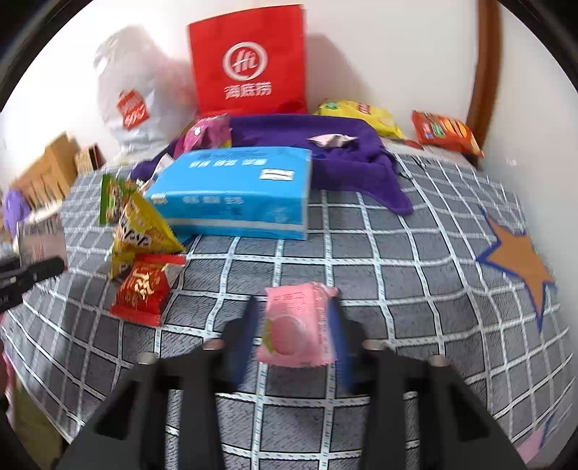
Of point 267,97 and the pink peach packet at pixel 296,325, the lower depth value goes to the pink peach packet at pixel 296,325.
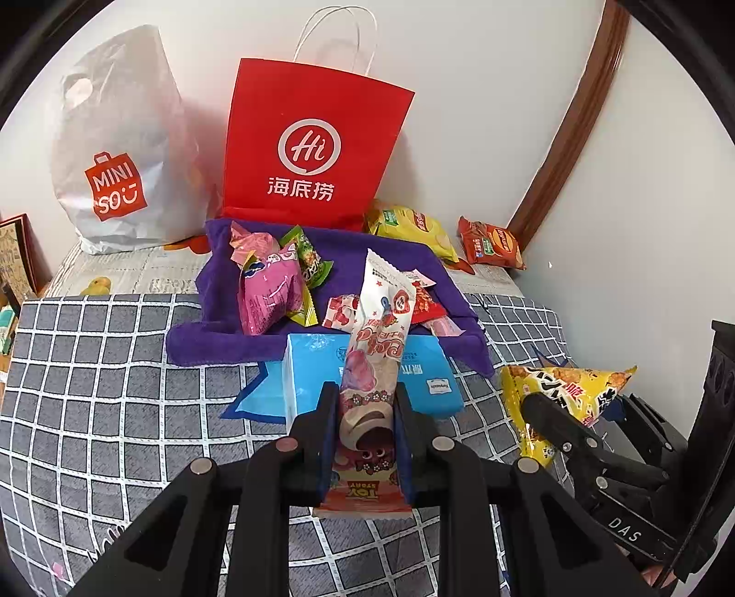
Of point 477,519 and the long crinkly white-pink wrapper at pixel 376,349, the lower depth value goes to point 477,519.
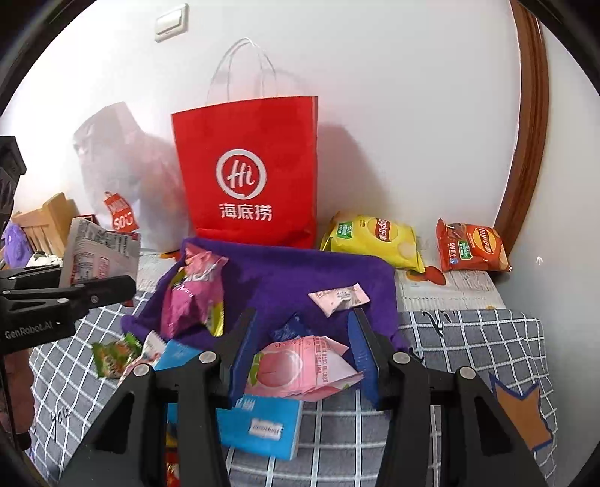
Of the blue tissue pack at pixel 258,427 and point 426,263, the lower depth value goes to the blue tissue pack at pixel 258,427.
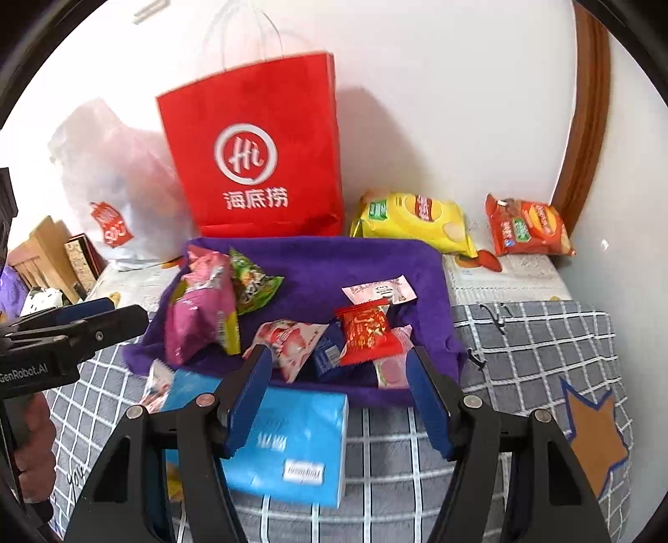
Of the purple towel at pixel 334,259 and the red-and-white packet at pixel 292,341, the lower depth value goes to the red-and-white packet.
